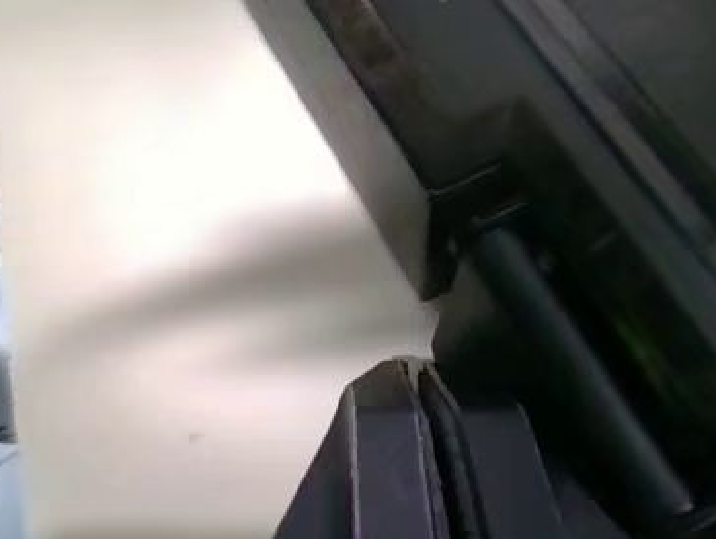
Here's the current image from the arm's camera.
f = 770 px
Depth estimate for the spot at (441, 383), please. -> 8.1 centimetres.
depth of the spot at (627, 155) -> 7.5 centimetres.
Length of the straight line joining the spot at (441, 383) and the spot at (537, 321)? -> 1.3 centimetres.
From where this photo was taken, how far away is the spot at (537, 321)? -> 7.5 centimetres.
